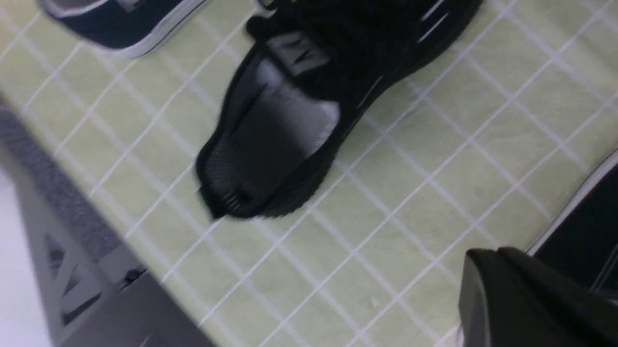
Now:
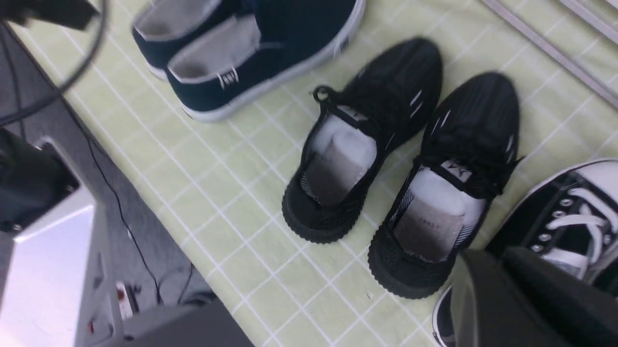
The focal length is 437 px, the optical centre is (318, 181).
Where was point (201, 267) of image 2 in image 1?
[153, 269]
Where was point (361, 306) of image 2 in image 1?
[362, 318]
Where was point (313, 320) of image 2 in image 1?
[298, 336]
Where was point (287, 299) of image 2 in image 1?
[263, 309]
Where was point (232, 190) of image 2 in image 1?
[178, 162]
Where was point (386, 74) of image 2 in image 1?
out of view
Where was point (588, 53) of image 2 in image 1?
out of view
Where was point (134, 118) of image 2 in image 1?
[34, 60]
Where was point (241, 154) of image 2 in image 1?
[184, 107]
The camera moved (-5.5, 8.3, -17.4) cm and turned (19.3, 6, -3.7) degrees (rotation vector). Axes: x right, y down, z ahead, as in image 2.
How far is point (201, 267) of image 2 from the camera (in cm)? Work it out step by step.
Same point in image 1: (153, 269)
Lens distortion: small
Without the rotation = (153, 269) rotated by (-19.3, -6, 3.7) degrees = (58, 435)
Shift in y = 435 - 267 = 168 px
Pixels from centre = 435 - 181 = 254 px
Depth = (focal length · move down - pixels from centre · move ahead) / shift = (437 · 8.3 - 254 · (-17.4)) / 168 = (3627.1 - (-4419.6)) / 168 = 8046.7 / 168 = 47.9 cm
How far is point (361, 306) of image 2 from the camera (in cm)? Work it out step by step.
Same point in image 1: (362, 318)
Lens distortion: small
Without the rotation = (362, 318) rotated by (-19.3, -6, 3.7) degrees = (304, 507)
Shift in y = 507 - 306 = 201 px
Pixels from centre = 507 - 181 = 326 px
Depth = (focal length · move down - pixels from centre · move ahead) / shift = (437 · 8.3 - 326 · (-17.4)) / 201 = (3627.1 - (-5672.4)) / 201 = 9299.5 / 201 = 46.3 cm
